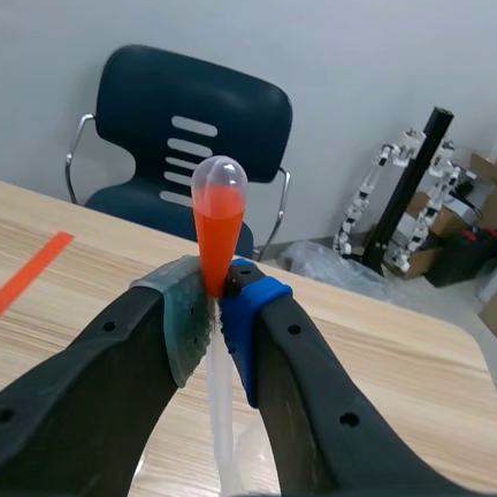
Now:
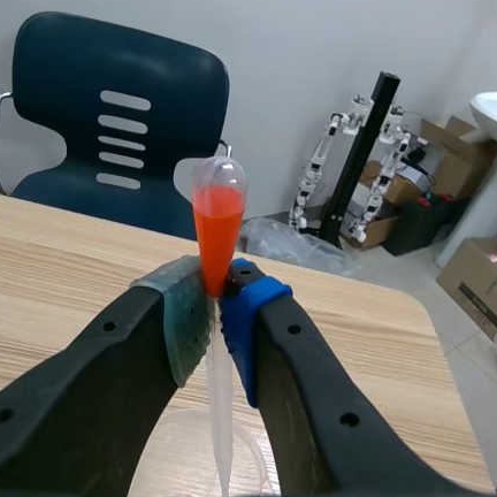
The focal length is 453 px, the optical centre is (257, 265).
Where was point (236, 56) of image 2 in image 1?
[300, 90]
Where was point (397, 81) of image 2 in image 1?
[450, 116]
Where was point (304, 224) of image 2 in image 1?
[348, 250]
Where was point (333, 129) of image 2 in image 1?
[383, 159]
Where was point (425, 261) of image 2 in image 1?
[467, 295]
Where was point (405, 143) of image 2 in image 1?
[454, 177]
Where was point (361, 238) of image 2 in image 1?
[404, 268]
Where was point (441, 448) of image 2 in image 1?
[490, 474]
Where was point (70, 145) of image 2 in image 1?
[139, 164]
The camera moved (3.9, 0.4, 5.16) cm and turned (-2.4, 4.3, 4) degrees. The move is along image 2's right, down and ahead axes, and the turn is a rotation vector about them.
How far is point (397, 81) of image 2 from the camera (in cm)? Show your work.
Same point in image 1: (450, 116)
Lens distortion: small
Without the rotation = (450, 116) rotated by (2.4, -4.3, -4) degrees = (402, 87)
Shift in y = 87 - 81 = 6 px, too small to triangulate
Depth ≈ 151.8 cm
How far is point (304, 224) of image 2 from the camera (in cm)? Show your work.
Same point in image 1: (348, 250)
Lens distortion: small
Without the rotation = (348, 250) rotated by (2.4, -4.3, -4) degrees = (311, 226)
Shift in x = 311 - 304 = 7 px, too small to triangulate
Depth ≈ 178.5 cm
